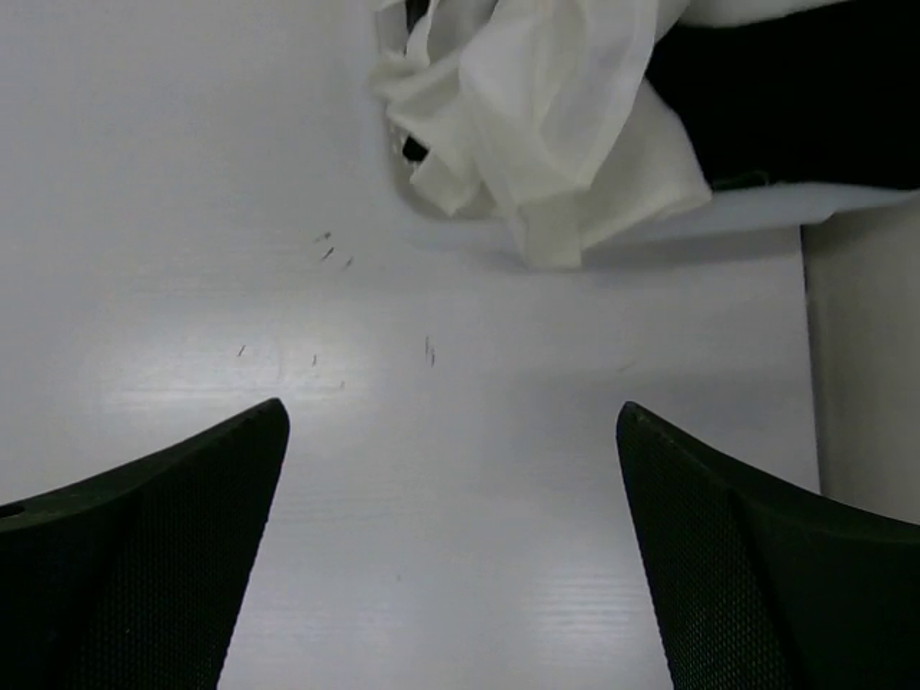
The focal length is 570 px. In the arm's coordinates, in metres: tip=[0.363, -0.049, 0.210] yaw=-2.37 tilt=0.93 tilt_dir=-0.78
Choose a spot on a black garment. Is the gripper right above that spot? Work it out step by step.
Black garment: pixel (784, 94)
Going straight down, the gripper lands at: (477, 392)
Error right in the picture ≈ 0.128 m
Error up in the picture ≈ 0.123 m
Picture right, in the arm's axes = (cos(yaw), sin(yaw)) = (cos(-2.37), sin(-2.37)) = (-0.717, -0.697)
Picture up, in the arm's axes = (-sin(yaw), cos(yaw)) = (0.697, -0.717)
Move = error right × picture right + error up × picture up = 0.128 × (-0.717, -0.697) + 0.123 × (0.697, -0.717) = (-0.006, -0.177) m
Goal = tip + move = (0.363, -0.049) + (-0.006, -0.177) = (0.357, -0.226) m
Length of the move = √((-0.006)² + (-0.177)²) = 0.177 m
Lined up (within 0.02 m)? 0.177 ≥ 0.02, so no
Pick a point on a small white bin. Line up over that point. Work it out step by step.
Small white bin: pixel (748, 213)
Going straight down, the gripper lands at: (477, 392)
Error right in the picture ≈ 0.121 m
Error up in the picture ≈ 0.080 m
Picture right, in the arm's axes = (cos(yaw), sin(yaw)) = (cos(-2.37), sin(-2.37)) = (-0.717, -0.697)
Picture up, in the arm's axes = (-sin(yaw), cos(yaw)) = (0.697, -0.717)
Move = error right × picture right + error up × picture up = 0.121 × (-0.717, -0.697) + 0.080 × (0.697, -0.717) = (-0.031, -0.142) m
Goal = tip + move = (0.363, -0.049) + (-0.031, -0.142) = (0.332, -0.191) m
Length of the move = √((-0.031)² + (-0.142)²) = 0.145 m
Lined up already (within 0.02 m)? 0.145 ≥ 0.02, so no
